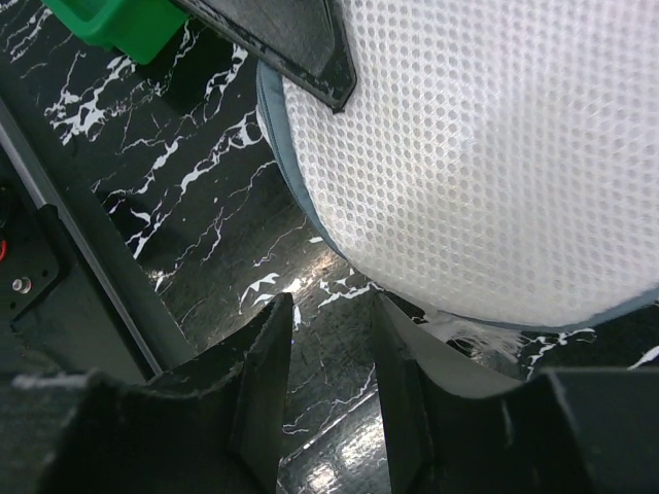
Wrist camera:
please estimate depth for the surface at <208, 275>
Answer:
Approximately 298 mm
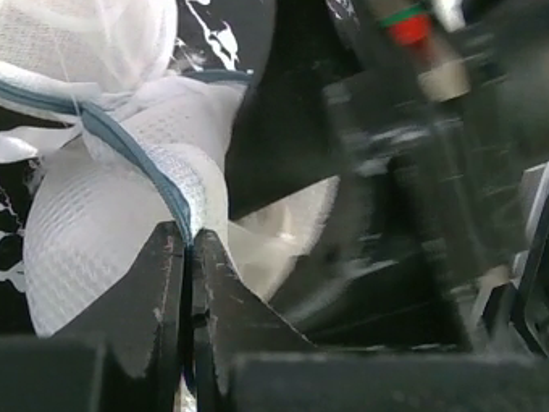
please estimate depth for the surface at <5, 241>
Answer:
Approximately 215 mm
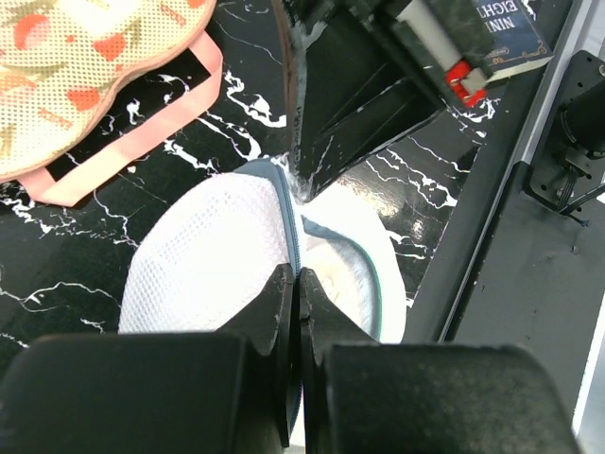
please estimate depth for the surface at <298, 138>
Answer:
Approximately 162 mm
